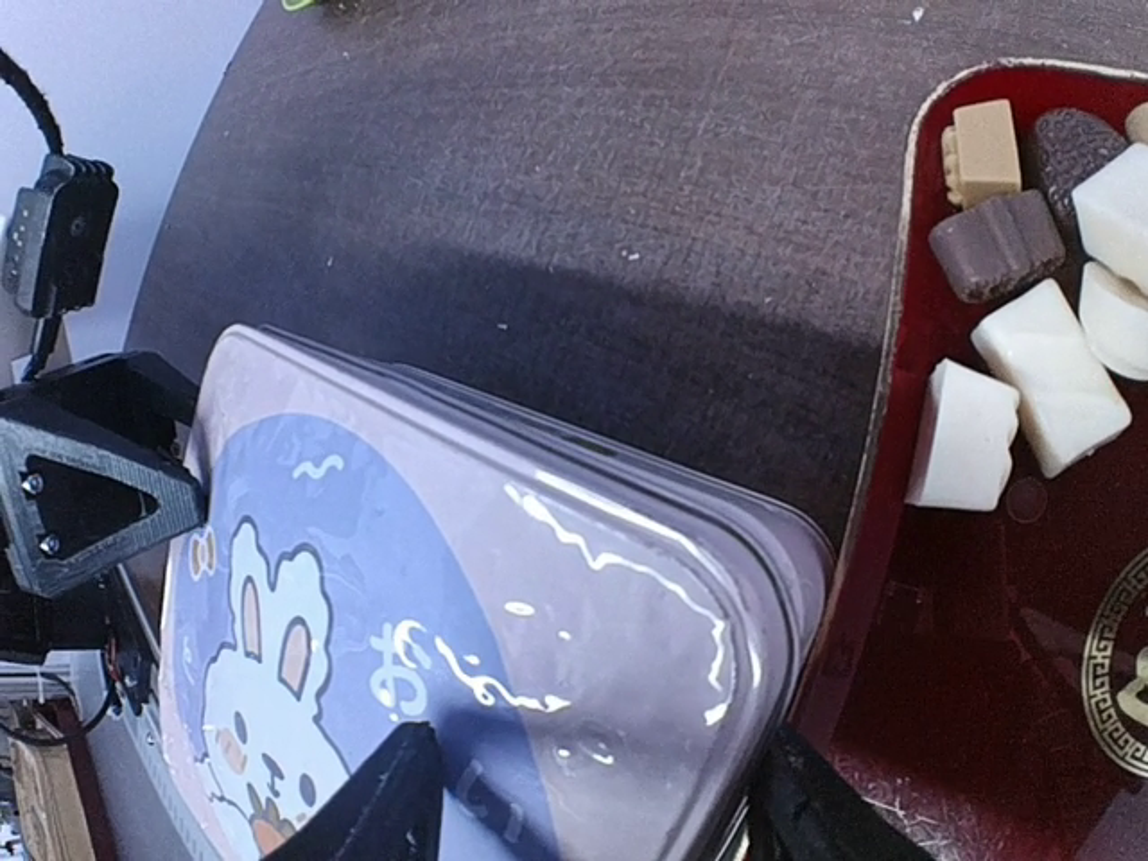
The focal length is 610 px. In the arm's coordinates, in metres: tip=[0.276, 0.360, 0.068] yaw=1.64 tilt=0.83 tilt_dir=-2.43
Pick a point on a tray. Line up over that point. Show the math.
Tray: at (971, 680)
Where the gripper would land: (592, 752)
Offset right in the picture ≈ 0.061 m
Offset up in the picture ≈ 0.002 m
Picture right, in the arm's axes = (cos(yaw), sin(yaw)) = (cos(1.64), sin(1.64)) = (-0.069, 0.998)
Picture up, in the arm's axes = (-sin(yaw), cos(yaw)) = (-0.998, -0.069)
Move = offset right · picture right + offset up · picture up = 0.061 · (-0.069, 0.998) + 0.002 · (-0.998, -0.069) = (-0.006, 0.061) m
Goal = tip + move = (0.276, 0.360) + (-0.006, 0.061) = (0.270, 0.421) m
Length of the move = √((-0.006)² + 0.061²) = 0.061 m
Lined up before moving (within 0.02 m)? 0.061 ≥ 0.02, so no
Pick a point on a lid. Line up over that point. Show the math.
Lid: at (397, 564)
Where the gripper would land: (592, 752)
Offset right in the picture ≈ -0.029 m
Offset up in the picture ≈ 0.033 m
Picture right, in the arm's axes = (cos(yaw), sin(yaw)) = (cos(1.64), sin(1.64)) = (-0.069, 0.998)
Picture up, in the arm's axes = (-sin(yaw), cos(yaw)) = (-0.998, -0.069)
Move = offset right · picture right + offset up · picture up = -0.029 · (-0.069, 0.998) + 0.033 · (-0.998, -0.069) = (-0.031, -0.031) m
Goal = tip + move = (0.276, 0.360) + (-0.031, -0.031) = (0.245, 0.329) m
Length of the move = √((-0.031)² + (-0.031)²) = 0.044 m
Lined up before moving (within 0.02 m)? 0.044 ≥ 0.02, so no
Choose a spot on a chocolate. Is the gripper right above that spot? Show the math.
Chocolate: at (998, 246)
Where the gripper would land: (592, 752)
Offset right in the picture ≈ 0.075 m
Offset up in the picture ≈ 0.087 m
Picture right, in the arm's axes = (cos(yaw), sin(yaw)) = (cos(1.64), sin(1.64)) = (-0.069, 0.998)
Picture up, in the arm's axes = (-sin(yaw), cos(yaw)) = (-0.998, -0.069)
Move = offset right · picture right + offset up · picture up = 0.075 · (-0.069, 0.998) + 0.087 · (-0.998, -0.069) = (-0.092, 0.069) m
Goal = tip + move = (0.276, 0.360) + (-0.092, 0.069) = (0.184, 0.429) m
Length of the move = √((-0.092)² + 0.069²) = 0.115 m
Lined up (within 0.02 m)? 0.115 ≥ 0.02, so no
